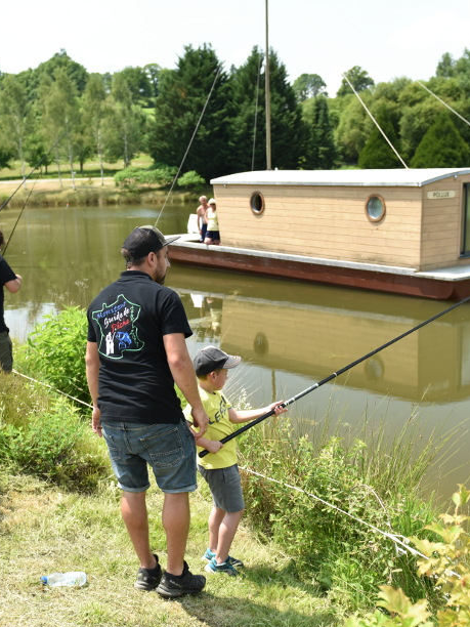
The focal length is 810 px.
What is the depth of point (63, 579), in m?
3.953
